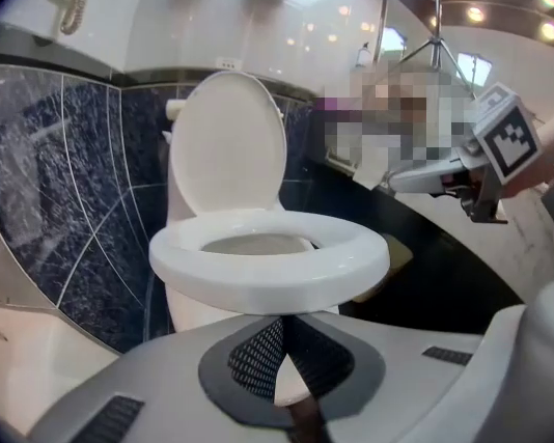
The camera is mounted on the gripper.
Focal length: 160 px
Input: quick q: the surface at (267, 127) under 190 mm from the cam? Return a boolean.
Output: false
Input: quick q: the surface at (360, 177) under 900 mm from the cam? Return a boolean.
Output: true
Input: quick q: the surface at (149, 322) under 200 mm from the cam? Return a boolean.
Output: false
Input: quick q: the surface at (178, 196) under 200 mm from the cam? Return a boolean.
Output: false
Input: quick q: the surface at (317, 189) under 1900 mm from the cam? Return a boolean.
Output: true
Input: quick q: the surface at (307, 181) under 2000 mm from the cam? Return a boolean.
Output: true
